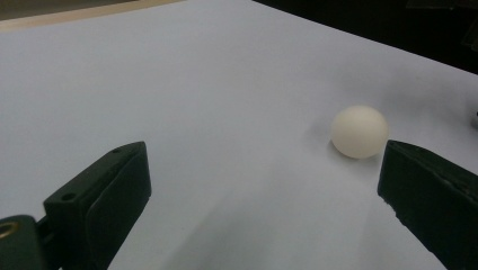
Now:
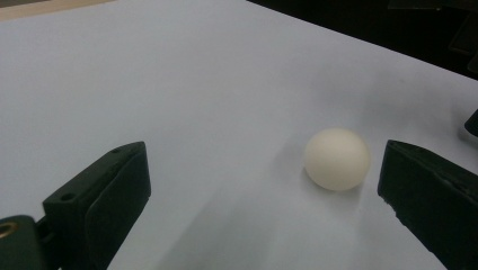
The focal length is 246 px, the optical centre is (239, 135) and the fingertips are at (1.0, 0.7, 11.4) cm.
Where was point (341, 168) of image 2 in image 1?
[363, 137]
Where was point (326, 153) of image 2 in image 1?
[351, 125]
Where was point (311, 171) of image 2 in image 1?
[337, 143]
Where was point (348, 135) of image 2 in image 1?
[371, 111]
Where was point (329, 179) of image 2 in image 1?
[353, 147]
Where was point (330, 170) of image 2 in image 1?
[355, 139]
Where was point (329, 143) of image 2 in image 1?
[353, 118]
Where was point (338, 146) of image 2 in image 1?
[362, 119]
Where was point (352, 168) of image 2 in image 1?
[373, 139]
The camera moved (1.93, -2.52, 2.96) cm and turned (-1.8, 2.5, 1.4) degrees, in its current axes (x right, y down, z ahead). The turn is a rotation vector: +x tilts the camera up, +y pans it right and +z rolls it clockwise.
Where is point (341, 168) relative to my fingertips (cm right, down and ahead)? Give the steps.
In image 1: (363, 137)
Lens distortion: small
Corrected for the turn = (363, 137) rotated by (1.8, -2.5, -1.4) degrees = (350, 126)
Disparity in y = 126 - 168 = -42 px
Pixels from centre = 126 - 135 = -9 px
Depth = (focal length * move down - pixels from centre * move ahead) / disparity = (246 * (-2.52) - (-9) * 2.96) / (-42) = (-619.92 - (-26.64)) / (-42) = -593.28 / (-42) = 14.1 cm
Right of the camera = (x - centre x) * depth / focal length = (341 - 239) * 14.1 / 246 = 5.8 cm
Down from the camera = (y - centre y) * depth / focal length = (168 - 135) * 14.1 / 246 = 1.9 cm
From the fingertips = (right, down, depth) - fingertips = (5.8, 1.9, 14.1) - (1.0, 0.7, 11.4) = (4.8, 1.2, 2.7) cm
Is that point where the fingertips would close? no
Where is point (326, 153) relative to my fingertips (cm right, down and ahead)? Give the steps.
In image 1: (351, 125)
Lens distortion: small
Corrected for the turn = (351, 125) rotated by (1.8, -2.5, -1.4) degrees = (338, 115)
Disparity in y = 115 - 153 = -38 px
Pixels from centre = 115 - 135 = -20 px
Depth = (focal length * move down - pixels from centre * move ahead) / disparity = (246 * (-2.52) - (-20) * 2.96) / (-38) = (-619.92 - (-59.2)) / (-38) = -560.72 / (-38) = 14.8 cm
Right of the camera = (x - centre x) * depth / focal length = (326 - 239) * 14.8 / 246 = 5.2 cm
Down from the camera = (y - centre y) * depth / focal length = (153 - 135) * 14.8 / 246 = 1.1 cm
From the fingertips = (right, down, depth) - fingertips = (5.2, 1.1, 14.8) - (1.0, 0.7, 11.4) = (4.2, 0.4, 3.4) cm
Is that point where the fingertips would close? no
